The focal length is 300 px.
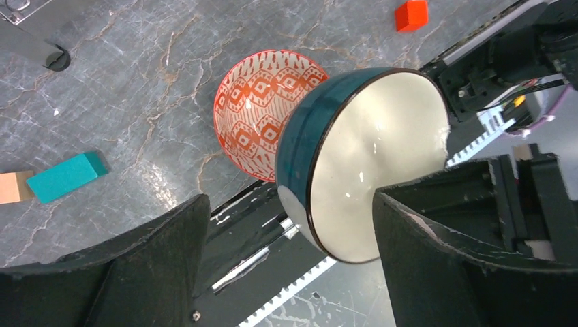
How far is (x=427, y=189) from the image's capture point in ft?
0.615

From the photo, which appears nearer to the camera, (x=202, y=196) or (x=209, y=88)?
(x=202, y=196)

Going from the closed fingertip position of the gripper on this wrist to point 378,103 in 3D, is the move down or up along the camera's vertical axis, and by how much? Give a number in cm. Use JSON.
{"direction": "up", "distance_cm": 5.4}

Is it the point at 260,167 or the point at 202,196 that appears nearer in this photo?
the point at 202,196

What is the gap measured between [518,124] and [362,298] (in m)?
0.315

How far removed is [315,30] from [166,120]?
18.6cm

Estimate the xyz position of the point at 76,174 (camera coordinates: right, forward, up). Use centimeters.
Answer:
(-18.9, 25.5, -0.9)

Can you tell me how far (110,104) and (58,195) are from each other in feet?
0.304

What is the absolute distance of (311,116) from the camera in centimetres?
14.1

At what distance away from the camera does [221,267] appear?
0.312 meters

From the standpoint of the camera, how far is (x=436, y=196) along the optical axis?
18.2 centimetres

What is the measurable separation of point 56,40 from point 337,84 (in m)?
0.275

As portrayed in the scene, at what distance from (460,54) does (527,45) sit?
0.067 metres

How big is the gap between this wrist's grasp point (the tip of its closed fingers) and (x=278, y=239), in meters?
0.186

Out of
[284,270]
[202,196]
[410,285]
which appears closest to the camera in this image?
[410,285]

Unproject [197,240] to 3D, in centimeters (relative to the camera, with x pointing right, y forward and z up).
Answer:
(-4.2, 13.0, -3.3)

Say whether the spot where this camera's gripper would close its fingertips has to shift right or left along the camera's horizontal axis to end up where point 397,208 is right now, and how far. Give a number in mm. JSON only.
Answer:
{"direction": "right", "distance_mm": 43}

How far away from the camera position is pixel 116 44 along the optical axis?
0.278 metres

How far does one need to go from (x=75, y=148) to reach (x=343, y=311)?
0.334 metres

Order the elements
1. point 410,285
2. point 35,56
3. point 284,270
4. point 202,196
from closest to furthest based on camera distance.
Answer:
point 410,285 < point 202,196 < point 35,56 < point 284,270

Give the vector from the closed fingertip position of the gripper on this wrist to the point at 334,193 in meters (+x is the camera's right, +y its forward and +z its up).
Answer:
(0.029, 0.045, -0.001)

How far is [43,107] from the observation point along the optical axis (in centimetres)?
26.7

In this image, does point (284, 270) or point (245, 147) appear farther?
point (284, 270)

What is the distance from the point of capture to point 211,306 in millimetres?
310

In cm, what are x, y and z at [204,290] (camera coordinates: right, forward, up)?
(-9.3, 30.8, -13.2)

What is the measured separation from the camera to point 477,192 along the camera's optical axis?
166 millimetres

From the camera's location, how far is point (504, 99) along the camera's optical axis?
0.386 metres
